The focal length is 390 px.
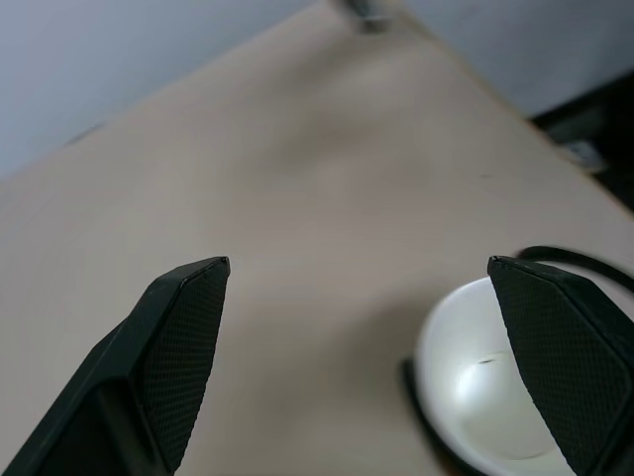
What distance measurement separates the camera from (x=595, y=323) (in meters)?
0.065

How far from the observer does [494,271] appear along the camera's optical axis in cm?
10.3

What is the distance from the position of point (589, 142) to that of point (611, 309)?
1127 mm

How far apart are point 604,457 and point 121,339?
8.1 centimetres

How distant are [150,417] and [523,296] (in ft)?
0.258

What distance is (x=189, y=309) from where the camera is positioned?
2.99 inches

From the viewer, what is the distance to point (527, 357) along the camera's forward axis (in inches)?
3.35

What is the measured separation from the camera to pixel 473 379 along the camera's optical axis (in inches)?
8.97

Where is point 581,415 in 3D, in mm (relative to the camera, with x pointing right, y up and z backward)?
(46, -31, -68)

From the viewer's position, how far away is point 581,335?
0.067 meters

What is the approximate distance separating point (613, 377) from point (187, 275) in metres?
0.077

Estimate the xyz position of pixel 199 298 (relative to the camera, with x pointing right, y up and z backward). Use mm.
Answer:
(-25, -13, -82)

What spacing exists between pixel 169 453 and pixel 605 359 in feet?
0.244

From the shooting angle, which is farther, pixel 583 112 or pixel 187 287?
pixel 583 112

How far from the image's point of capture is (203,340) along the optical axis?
8.3cm

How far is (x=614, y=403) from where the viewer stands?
60 mm

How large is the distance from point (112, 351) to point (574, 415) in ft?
0.264

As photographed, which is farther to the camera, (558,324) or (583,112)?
(583,112)

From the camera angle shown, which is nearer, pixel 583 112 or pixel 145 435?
pixel 145 435

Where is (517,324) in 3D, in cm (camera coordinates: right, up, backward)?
(4.6, -2.0, -9.0)

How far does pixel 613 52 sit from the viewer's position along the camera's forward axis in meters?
0.933
